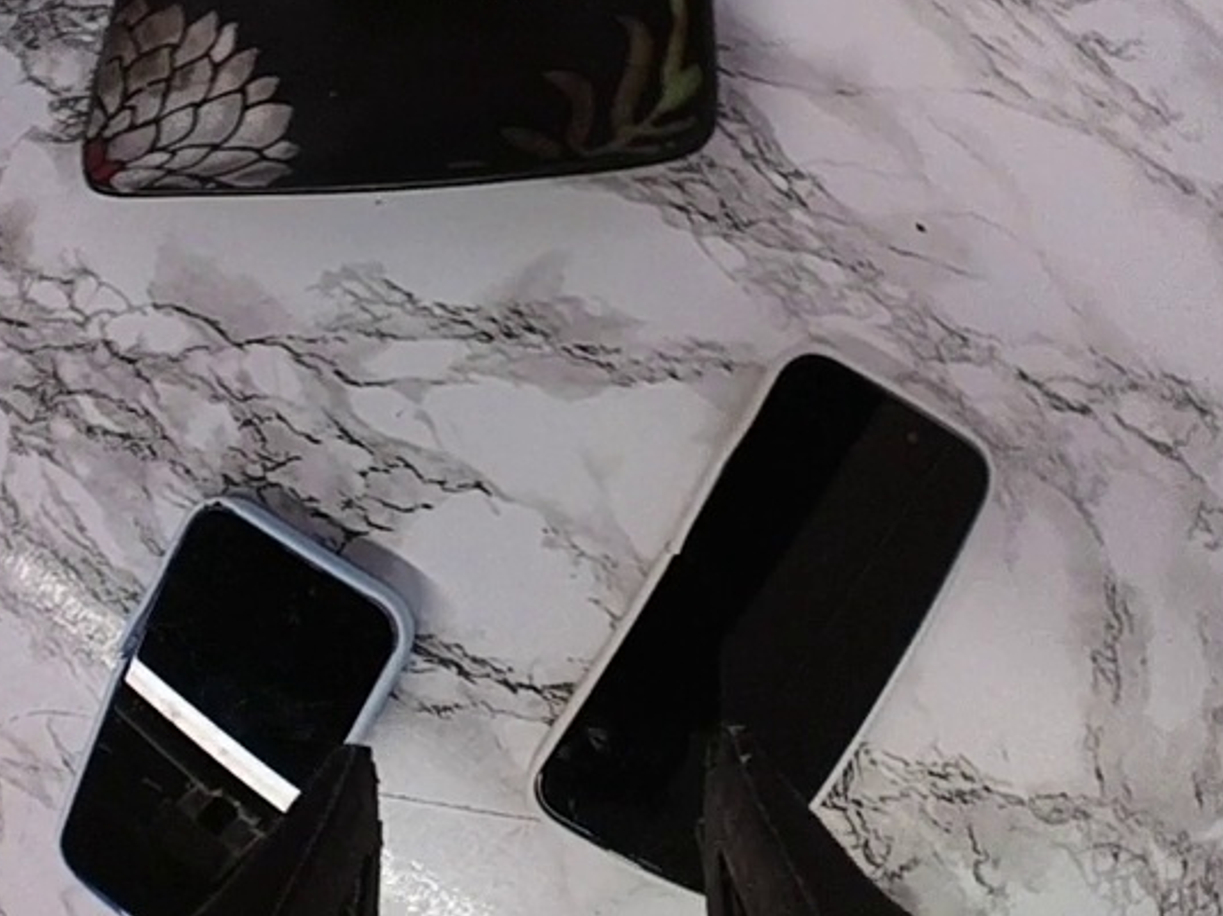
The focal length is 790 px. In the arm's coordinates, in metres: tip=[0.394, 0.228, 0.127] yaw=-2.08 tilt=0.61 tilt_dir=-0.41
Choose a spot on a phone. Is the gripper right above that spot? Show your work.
Phone: at (777, 624)
Going straight down, the gripper lands at: (567, 637)
Offset right in the picture ≈ 0.057 m
Offset up in the picture ≈ 0.003 m
Picture right, in the arm's axes = (cos(yaw), sin(yaw)) = (cos(-2.08), sin(-2.08)) = (-0.487, -0.873)
Picture up, in the arm's axes = (-sin(yaw), cos(yaw)) = (0.873, -0.487)
Move = offset right × picture right + offset up × picture up = 0.057 × (-0.487, -0.873) + 0.003 × (0.873, -0.487) = (-0.025, -0.051) m
Goal = tip + move = (0.394, 0.228) + (-0.025, -0.051) = (0.369, 0.177) m
Distance to move = √((-0.025)² + (-0.051)²) = 0.057 m
Lined up (within 0.02 m)? 0.057 ≥ 0.02, so no
